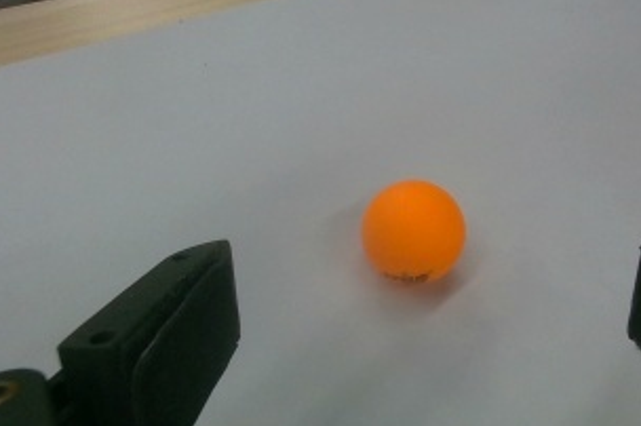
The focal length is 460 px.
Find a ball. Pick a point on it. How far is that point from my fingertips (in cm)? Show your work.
Where the fingertips would meet: pixel (427, 262), depth: about 11.4 cm
Ball: pixel (416, 233), depth: about 16.2 cm
Forward = object depth - fingertip depth = 16.2 - 11.4 = 4.8 cm
Right of the fingertips: about 0.0 cm
Down from the fingertips: about -0.7 cm
Total distance = sqrt(forward^2 + right^2 + down^2) = sqrt(4.8^2 + 0.0^2 + (-0.7)^2) = 4.9 cm
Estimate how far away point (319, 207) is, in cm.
20.8
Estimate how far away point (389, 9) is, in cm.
31.3
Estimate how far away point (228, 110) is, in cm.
23.8
